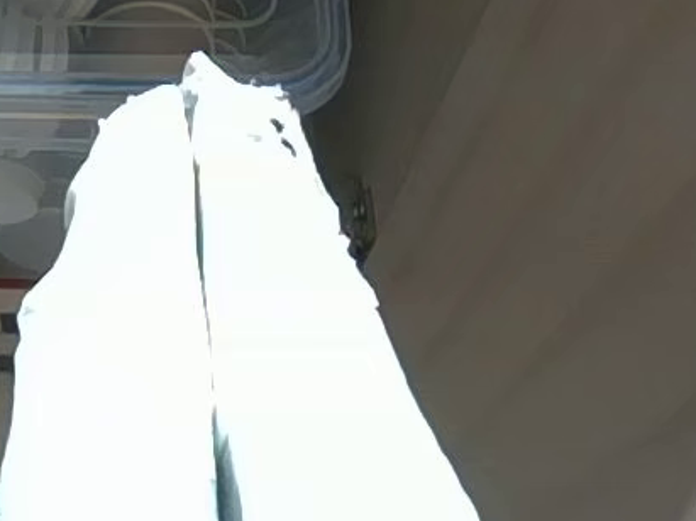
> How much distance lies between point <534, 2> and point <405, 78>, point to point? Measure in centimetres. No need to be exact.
16 cm.
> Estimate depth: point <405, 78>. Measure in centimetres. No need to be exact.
56 cm.
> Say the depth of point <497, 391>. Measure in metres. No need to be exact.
0.46 m.
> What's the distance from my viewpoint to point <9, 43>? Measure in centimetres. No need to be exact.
52 cm.
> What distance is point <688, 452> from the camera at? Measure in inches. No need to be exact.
13 in.
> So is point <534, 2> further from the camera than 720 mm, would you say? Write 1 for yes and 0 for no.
0
